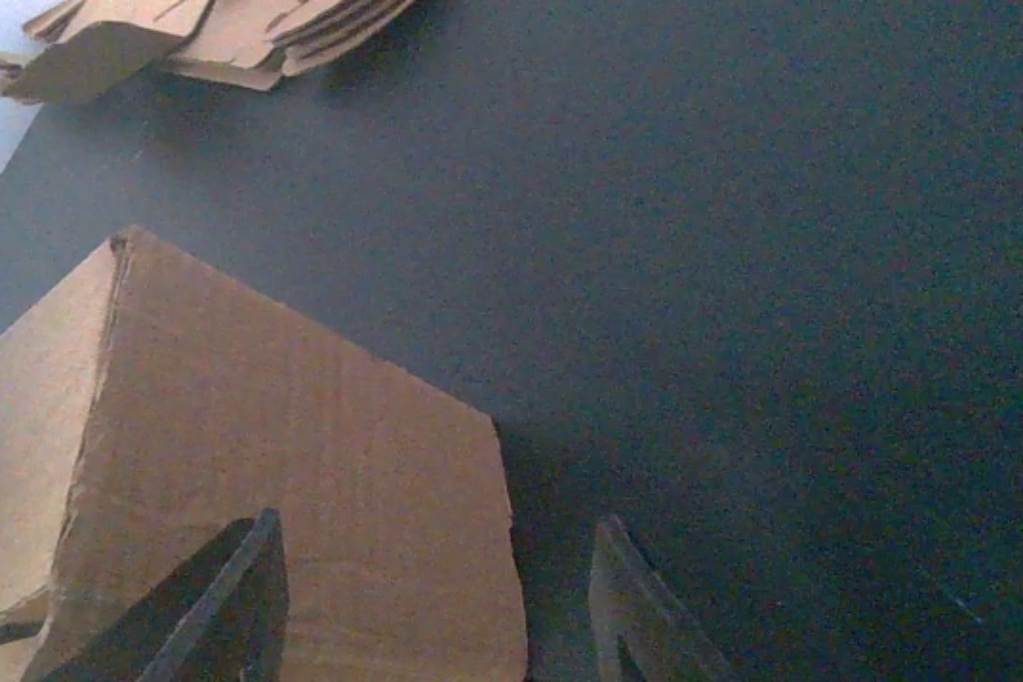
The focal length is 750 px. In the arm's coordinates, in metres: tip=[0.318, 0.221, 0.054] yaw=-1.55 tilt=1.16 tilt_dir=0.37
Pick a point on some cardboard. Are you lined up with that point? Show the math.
Cardboard: pixel (160, 401)
Where the gripper would land if lowered vertically: (622, 617)
Gap right in the image ≈ -0.025 m
Gap up in the image ≈ 0.019 m
Image right, in the arm's axes = (cos(yaw), sin(yaw)) = (cos(-1.55), sin(-1.55)) = (0.021, -1.000)
Image up, in the arm's axes = (-sin(yaw), cos(yaw)) = (1.000, 0.021)
Move = gap right · image right + gap up · image up = -0.025 · (0.021, -1.000) + 0.019 · (1.000, 0.021) = (0.018, 0.025) m
Goal = tip + move = (0.318, 0.221) + (0.018, 0.025) = (0.336, 0.246) m
Distance to move = √(0.018² + 0.025²) = 0.031 m
Lined up (within 0.02 m)? 0.031 ≥ 0.02, so no
